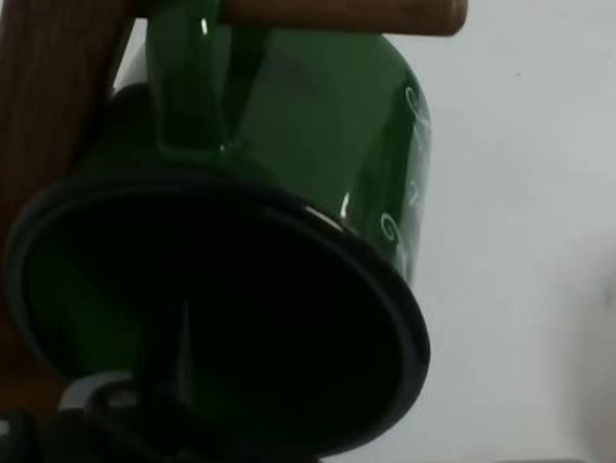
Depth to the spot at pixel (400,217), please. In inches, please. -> 8.4
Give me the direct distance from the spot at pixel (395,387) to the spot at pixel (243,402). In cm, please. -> 4.1
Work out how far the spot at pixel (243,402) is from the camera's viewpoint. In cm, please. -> 23.4
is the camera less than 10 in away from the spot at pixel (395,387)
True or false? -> true
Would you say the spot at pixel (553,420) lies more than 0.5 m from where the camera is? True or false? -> false
